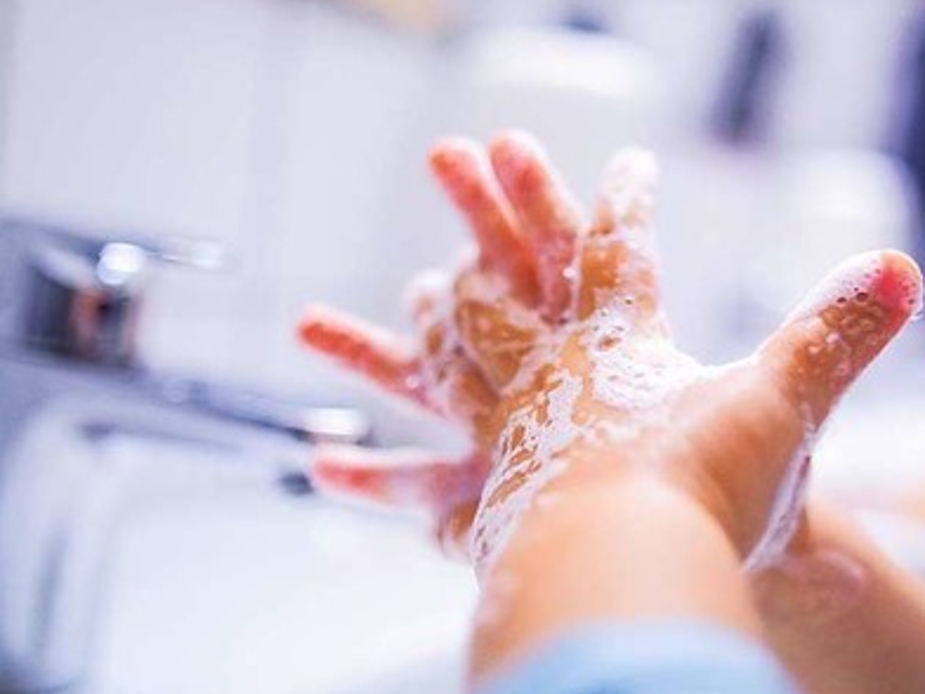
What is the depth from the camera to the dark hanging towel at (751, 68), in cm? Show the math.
Edges: (767, 6), (731, 144)
Real span across the line of sight ≈ 22.0 cm
Span in pixels = sqrt((767 - 731)^2 + (144 - 6)^2) = 143 px
Focal length ≈ 1190 px
Distance from the camera = focal length * real span / span in pixels = 1190 * 22.0 / 143 = 183.1 cm
